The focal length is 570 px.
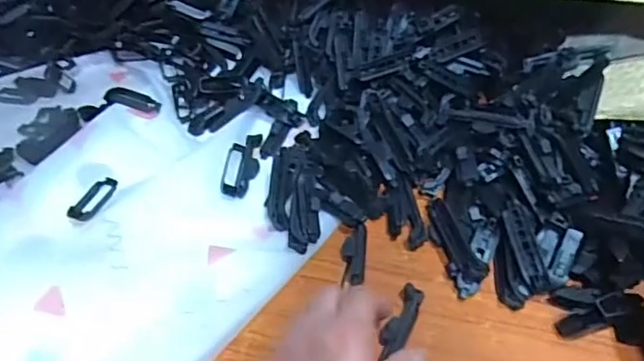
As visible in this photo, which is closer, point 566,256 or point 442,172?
point 566,256

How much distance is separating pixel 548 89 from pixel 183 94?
0.364 m

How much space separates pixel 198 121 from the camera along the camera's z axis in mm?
586

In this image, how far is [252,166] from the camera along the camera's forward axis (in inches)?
21.16

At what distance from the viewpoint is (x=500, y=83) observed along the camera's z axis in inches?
21.75

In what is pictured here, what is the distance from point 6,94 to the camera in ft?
2.087

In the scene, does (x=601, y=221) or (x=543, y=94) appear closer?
(x=601, y=221)

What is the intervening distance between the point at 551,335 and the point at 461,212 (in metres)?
0.114

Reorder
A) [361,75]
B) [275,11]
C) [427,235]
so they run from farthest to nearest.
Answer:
[275,11] → [361,75] → [427,235]

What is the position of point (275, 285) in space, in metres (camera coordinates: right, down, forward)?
(-0.037, 0.085, 0.458)

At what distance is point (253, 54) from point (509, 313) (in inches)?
15.07

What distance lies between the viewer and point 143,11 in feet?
2.125

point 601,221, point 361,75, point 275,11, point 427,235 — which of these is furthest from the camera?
point 275,11

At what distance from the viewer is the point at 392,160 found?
49.5 cm

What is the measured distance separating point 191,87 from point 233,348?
0.298m

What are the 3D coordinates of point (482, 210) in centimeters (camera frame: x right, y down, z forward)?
(13.5, 2.5, 47.8)

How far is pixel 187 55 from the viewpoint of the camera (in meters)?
0.630

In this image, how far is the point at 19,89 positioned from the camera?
0.639 metres

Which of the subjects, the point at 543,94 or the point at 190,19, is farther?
the point at 190,19

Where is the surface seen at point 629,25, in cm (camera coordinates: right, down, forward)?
(27.7, -13.9, 51.0)

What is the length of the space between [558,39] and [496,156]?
144mm

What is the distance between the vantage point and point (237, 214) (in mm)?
503

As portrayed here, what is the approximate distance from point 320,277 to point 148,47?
357mm
